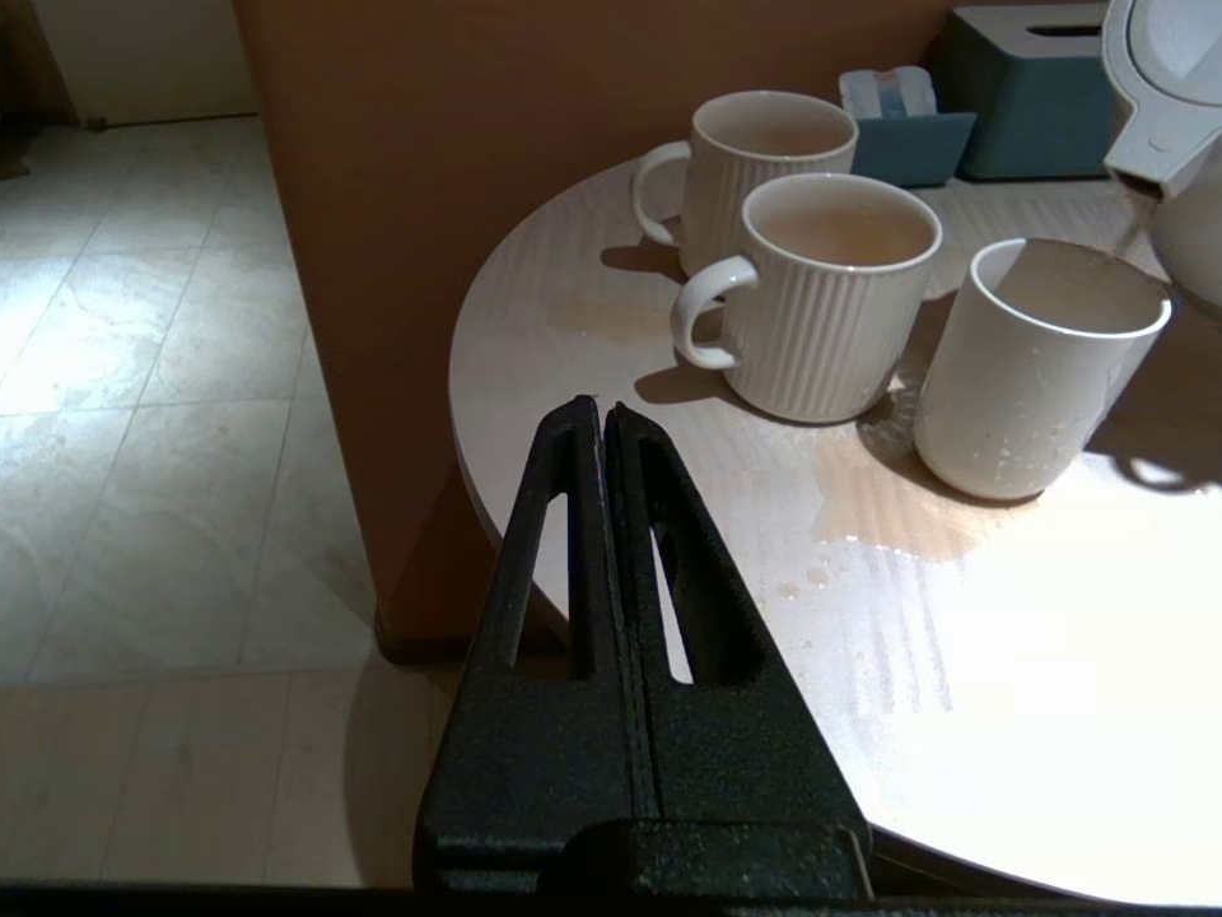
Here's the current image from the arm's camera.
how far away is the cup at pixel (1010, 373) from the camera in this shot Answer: The camera is 0.345 m from the cup at pixel (1010, 373).
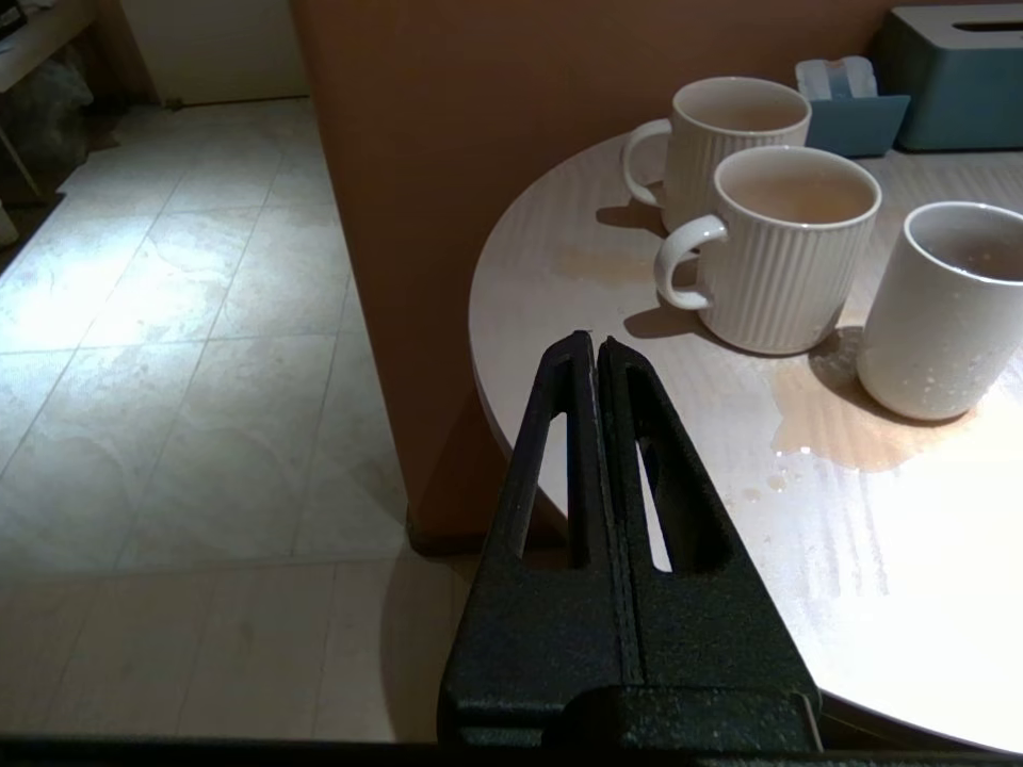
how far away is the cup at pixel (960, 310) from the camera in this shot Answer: The camera is 0.336 m from the cup at pixel (960, 310).
